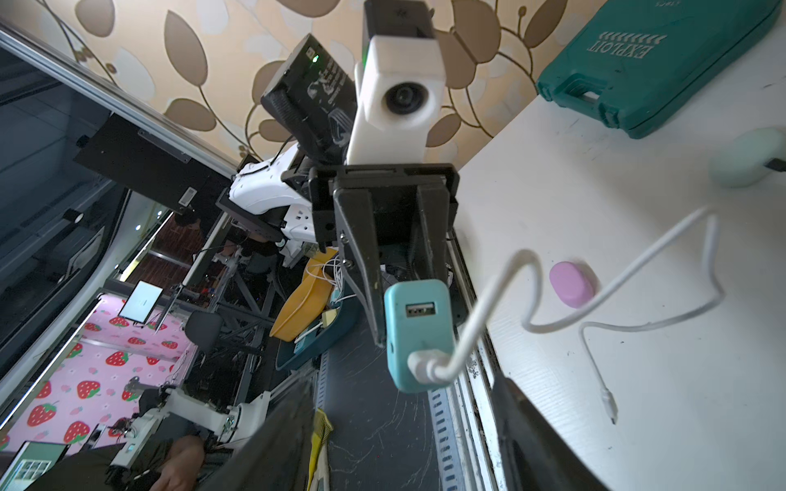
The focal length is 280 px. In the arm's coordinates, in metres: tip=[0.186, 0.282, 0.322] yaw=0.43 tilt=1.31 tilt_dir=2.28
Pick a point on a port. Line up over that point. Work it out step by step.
Port: at (416, 309)
Where the gripper would land: (642, 465)
Gap right in the image ≈ 0.003 m
Gap up in the image ≈ 0.033 m
Image right, in the arm's axes = (cos(yaw), sin(yaw)) = (cos(0.43), sin(0.43)) = (0.909, 0.417)
Image up, in the arm's axes = (-sin(yaw), cos(yaw)) = (-0.417, 0.909)
Move = gap right · image right + gap up · image up = 0.003 · (0.909, 0.417) + 0.033 · (-0.417, 0.909) = (-0.011, 0.031) m
New position = tip + move = (0.186, 0.282) + (-0.011, 0.031) = (0.175, 0.313) m
Distance to move = √((-0.011)² + 0.031²) = 0.033 m
Lined up already (within 0.02 m)? 0.033 ≥ 0.02, so no
